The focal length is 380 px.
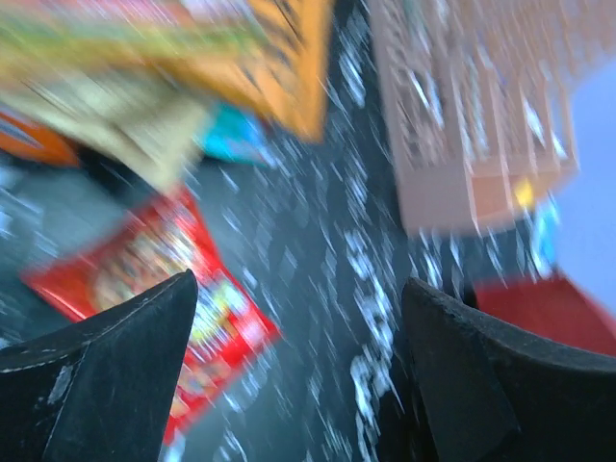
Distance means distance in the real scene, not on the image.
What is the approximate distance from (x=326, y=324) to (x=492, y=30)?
0.514 metres

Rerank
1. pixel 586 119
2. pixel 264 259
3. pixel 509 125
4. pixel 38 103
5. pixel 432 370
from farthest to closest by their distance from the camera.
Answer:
pixel 586 119 → pixel 509 125 → pixel 264 259 → pixel 38 103 → pixel 432 370

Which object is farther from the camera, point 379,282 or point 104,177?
point 379,282

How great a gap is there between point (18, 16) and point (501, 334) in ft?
0.724

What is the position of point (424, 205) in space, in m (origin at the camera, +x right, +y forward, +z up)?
(0.139, 0.422, 0.031)

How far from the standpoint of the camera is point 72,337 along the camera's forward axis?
0.266ft

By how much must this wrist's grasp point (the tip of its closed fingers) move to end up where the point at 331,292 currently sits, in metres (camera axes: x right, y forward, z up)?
(0.032, 0.224, -0.039)

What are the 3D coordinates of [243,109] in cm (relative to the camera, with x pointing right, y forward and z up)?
(-3.7, 24.5, 8.1)

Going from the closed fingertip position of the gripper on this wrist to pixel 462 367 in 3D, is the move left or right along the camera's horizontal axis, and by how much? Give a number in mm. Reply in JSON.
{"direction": "right", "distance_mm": 40}

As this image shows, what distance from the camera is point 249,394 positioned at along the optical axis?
12.28 inches

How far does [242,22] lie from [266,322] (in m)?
0.213

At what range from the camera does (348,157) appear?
1.316 ft

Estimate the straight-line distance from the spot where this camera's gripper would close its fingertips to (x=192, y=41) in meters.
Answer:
0.145

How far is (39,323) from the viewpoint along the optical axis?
0.230 metres

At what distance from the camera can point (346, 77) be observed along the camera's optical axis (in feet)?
1.339

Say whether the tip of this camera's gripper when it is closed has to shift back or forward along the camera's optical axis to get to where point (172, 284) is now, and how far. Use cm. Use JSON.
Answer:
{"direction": "back", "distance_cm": 2.5}

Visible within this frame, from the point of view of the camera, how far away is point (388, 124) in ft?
1.457

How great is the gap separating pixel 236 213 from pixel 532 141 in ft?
1.524

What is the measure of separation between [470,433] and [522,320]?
42.4 centimetres

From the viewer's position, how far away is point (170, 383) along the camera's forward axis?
120 millimetres

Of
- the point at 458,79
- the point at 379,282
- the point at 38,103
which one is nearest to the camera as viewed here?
the point at 38,103

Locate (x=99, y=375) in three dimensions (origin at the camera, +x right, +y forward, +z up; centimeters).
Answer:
(-4.2, 7.8, -3.0)

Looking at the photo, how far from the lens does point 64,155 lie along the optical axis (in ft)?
0.738

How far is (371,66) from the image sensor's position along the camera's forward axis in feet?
1.425

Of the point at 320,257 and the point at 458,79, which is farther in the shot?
the point at 458,79

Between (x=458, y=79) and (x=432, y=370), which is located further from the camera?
(x=458, y=79)
